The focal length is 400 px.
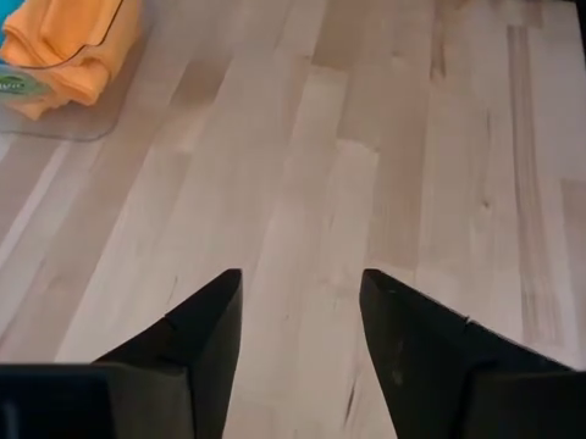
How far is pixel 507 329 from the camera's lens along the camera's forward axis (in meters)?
0.348

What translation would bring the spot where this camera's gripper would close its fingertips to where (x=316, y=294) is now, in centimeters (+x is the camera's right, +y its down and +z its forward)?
(1.7, 4.5, 23.6)

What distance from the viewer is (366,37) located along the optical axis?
1.631ft

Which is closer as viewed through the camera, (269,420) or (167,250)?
(269,420)

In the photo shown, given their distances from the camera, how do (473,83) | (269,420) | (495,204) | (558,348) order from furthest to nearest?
(473,83), (495,204), (558,348), (269,420)

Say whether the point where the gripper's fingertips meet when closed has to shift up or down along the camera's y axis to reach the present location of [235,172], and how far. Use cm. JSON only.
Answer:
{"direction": "up", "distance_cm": 6.7}

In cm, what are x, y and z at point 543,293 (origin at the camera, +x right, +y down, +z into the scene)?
(22.4, 6.6, 36.6)

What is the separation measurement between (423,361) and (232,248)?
0.968 ft

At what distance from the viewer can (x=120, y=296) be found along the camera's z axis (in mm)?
329

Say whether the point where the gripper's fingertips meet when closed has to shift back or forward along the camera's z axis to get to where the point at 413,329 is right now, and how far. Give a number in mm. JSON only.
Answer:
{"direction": "back", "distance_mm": 33}

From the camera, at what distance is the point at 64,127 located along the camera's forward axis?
40.1 cm

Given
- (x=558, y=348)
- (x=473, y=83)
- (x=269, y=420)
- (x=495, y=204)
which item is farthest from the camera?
(x=473, y=83)

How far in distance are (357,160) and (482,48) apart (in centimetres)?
24.5

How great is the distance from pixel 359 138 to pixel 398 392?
36.6 cm

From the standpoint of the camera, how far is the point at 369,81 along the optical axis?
0.465 meters

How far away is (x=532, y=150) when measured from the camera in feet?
1.442

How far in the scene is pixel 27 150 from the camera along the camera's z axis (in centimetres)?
38.5

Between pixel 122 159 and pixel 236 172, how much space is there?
11.6 cm

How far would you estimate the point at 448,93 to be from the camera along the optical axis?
46.5cm

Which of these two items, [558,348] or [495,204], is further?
[495,204]

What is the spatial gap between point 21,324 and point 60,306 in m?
0.033

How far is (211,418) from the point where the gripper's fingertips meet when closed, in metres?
0.045

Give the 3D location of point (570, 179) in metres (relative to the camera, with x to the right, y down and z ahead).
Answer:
(0.287, -0.041, 0.427)

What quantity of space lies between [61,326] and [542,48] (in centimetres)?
62.1

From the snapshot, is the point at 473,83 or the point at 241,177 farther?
the point at 473,83

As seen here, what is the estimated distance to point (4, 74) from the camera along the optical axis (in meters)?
0.339

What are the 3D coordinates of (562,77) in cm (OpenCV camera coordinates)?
(32.2, -17.1, 49.3)
